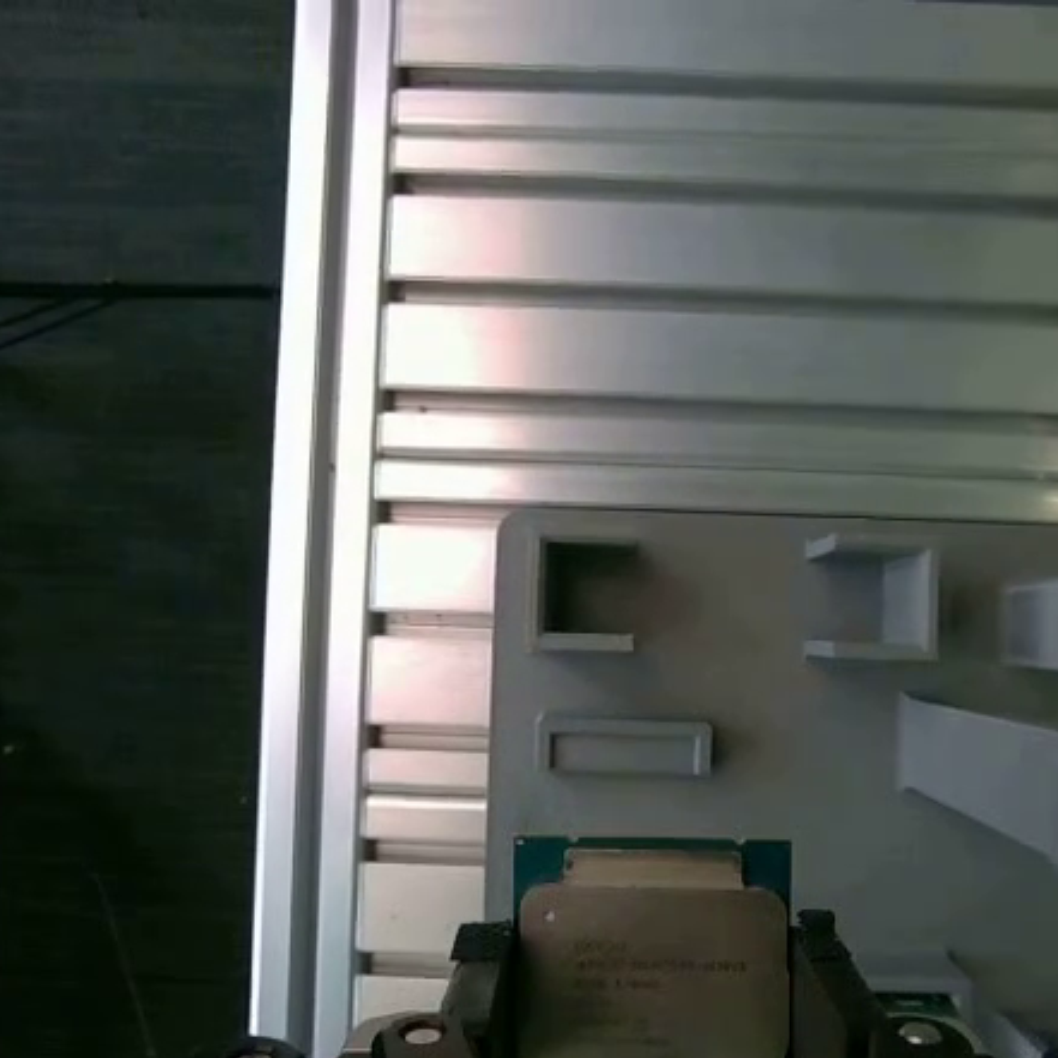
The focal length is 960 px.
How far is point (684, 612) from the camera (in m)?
0.331
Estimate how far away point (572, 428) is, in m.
0.341
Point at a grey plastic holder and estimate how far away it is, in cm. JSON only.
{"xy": [593, 744], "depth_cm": 32.1}
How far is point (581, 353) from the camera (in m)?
0.342
